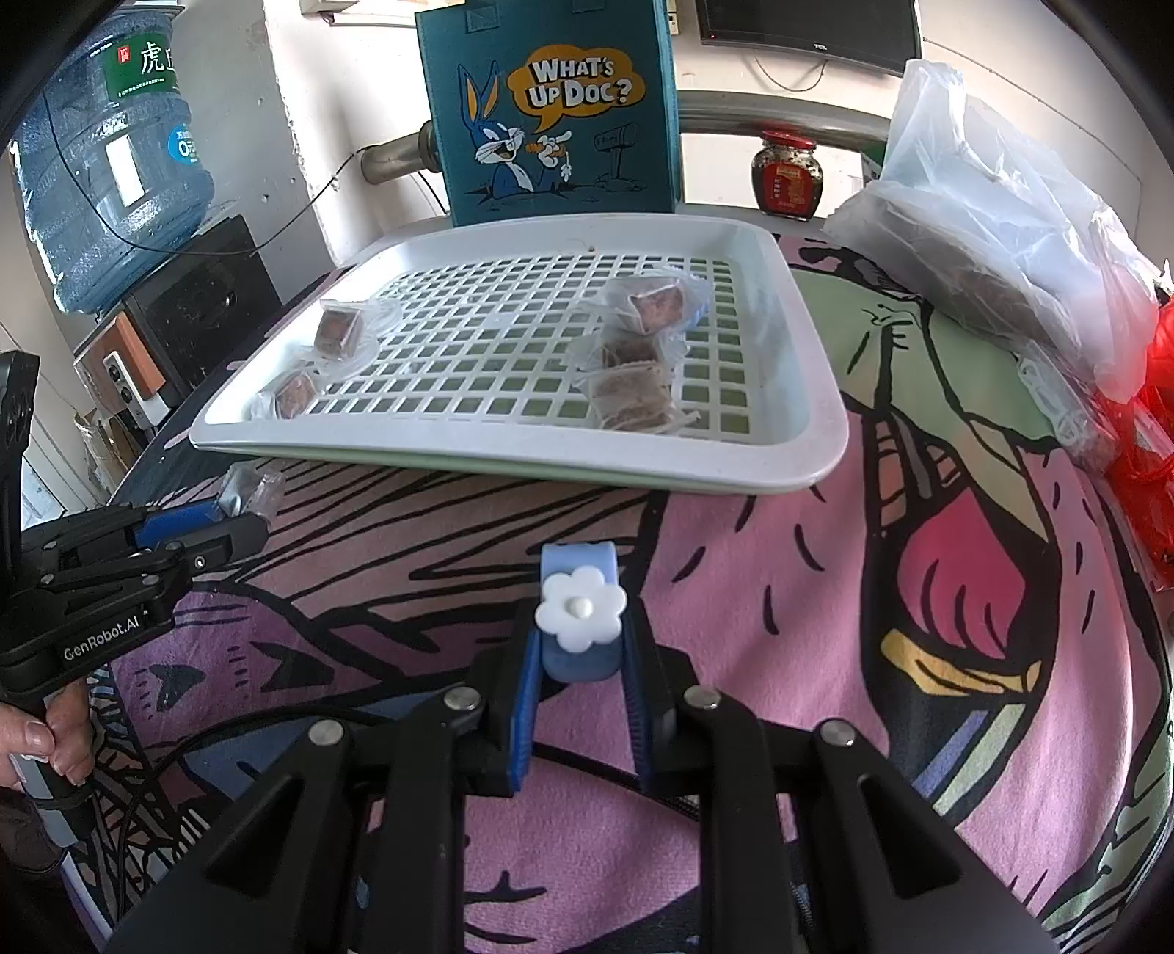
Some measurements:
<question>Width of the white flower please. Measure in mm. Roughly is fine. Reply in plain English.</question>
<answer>It's about 22 millimetres across.</answer>
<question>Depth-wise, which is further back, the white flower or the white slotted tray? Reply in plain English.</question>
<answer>The more distant is the white slotted tray.</answer>
